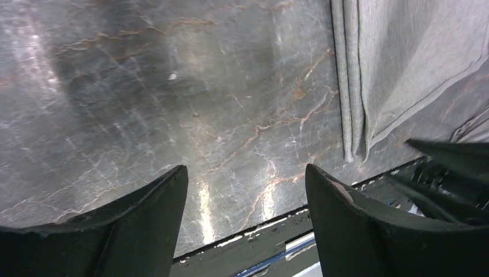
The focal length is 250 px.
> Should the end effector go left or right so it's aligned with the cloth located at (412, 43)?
right
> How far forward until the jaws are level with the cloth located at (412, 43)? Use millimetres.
160
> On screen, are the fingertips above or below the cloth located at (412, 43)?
below
